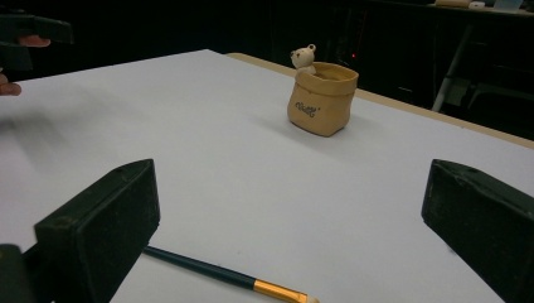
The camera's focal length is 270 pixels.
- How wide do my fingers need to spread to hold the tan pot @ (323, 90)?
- About 7.6 centimetres
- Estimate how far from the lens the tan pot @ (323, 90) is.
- About 32.8 centimetres
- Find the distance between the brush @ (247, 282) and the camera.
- About 18.3 centimetres
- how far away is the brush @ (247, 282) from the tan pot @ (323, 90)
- About 23.0 centimetres
